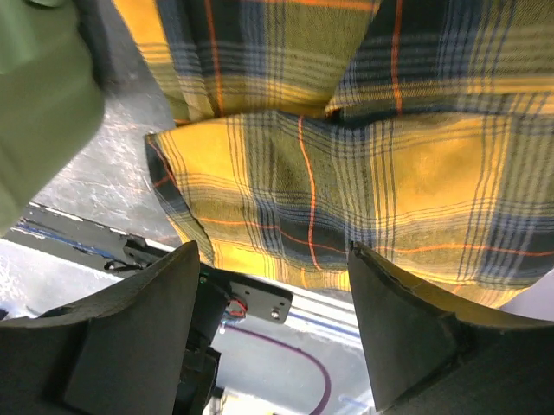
1. distance camera the surface at 325,54
Its depth is about 151 millimetres.
2. Estimate the distance from the camera to the surface at 48,400.
Estimated at 56 millimetres.
3. What's the distance to the surface at 415,325 from the camera position?
77 millimetres from the camera.
4. Depth order question: does the surface at 290,335 come after the surface at 418,213 going away from the camera?
yes
5. Let me know the depth of the surface at 86,26.
The surface at 86,26 sits about 203 millimetres away.
